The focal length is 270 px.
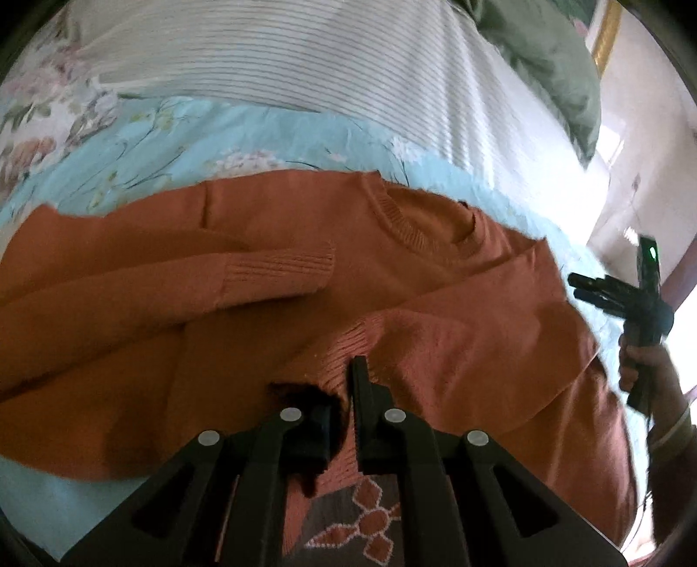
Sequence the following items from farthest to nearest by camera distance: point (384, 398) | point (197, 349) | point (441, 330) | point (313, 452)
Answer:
point (441, 330)
point (197, 349)
point (384, 398)
point (313, 452)

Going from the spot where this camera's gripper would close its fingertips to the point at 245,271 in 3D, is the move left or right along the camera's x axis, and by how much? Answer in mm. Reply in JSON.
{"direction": "left", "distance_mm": 51}

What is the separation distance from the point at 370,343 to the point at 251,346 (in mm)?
66

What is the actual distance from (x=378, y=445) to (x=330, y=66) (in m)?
0.417

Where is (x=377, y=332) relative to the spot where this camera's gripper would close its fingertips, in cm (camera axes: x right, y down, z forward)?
(2.0, -1.1, 2.8)

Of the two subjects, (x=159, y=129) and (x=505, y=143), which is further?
(x=505, y=143)

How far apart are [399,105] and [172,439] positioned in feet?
1.501

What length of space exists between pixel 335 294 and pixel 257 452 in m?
0.116

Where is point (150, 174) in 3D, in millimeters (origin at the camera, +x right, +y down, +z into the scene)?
(-163, -100, 171)

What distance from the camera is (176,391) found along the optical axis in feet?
0.377

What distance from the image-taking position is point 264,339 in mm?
141

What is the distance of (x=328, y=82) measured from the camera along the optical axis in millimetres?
298

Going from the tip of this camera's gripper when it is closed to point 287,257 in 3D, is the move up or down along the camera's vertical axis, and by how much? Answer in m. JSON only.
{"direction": "up", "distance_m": 0.055}

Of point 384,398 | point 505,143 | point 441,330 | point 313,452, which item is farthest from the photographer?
point 505,143

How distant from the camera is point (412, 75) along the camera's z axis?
11.62 inches

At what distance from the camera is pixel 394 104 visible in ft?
1.086

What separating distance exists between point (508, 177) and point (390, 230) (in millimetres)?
426

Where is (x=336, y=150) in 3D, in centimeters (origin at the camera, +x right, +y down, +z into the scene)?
(-0.7, -15.1, 26.2)

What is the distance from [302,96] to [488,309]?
0.360m

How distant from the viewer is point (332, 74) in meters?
0.290

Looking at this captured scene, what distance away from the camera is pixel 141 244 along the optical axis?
136 millimetres

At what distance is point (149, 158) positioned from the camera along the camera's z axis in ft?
0.560

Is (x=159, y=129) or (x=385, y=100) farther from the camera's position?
(x=385, y=100)

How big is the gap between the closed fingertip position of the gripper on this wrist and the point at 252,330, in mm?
53

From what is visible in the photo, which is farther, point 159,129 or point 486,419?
point 159,129

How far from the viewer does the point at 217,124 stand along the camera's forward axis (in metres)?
0.228

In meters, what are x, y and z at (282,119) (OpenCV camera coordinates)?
(-0.071, -0.201, 0.263)
